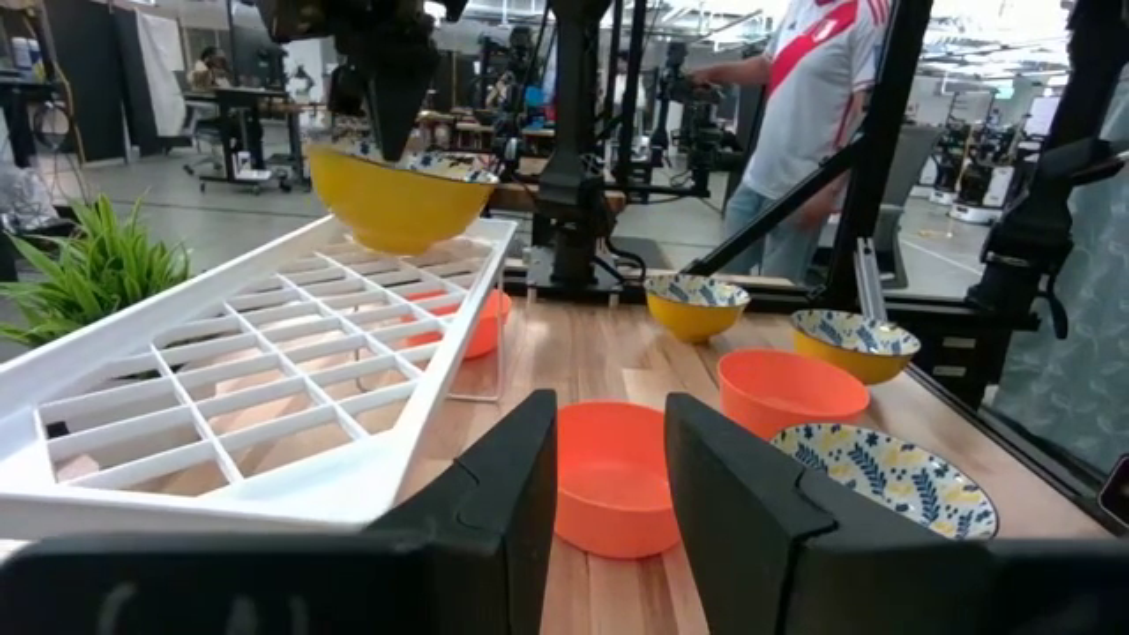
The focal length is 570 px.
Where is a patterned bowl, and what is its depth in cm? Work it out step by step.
Pixel: (683, 309)
Endpoints: (648, 304), (741, 313)
Span in pixels = √((741 - 648)² + (313 - 304)²) = 93 px
Real span ≈ 10.2 cm
Depth = focal length × real span / span in pixels = 570 × 10.2 / 93 = 62.5 cm
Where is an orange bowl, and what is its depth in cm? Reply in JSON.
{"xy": [618, 521], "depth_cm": 31.4}
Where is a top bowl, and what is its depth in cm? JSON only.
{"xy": [406, 209], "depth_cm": 32.5}
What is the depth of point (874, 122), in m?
0.662
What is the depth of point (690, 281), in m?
0.704
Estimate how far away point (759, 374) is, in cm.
52.0
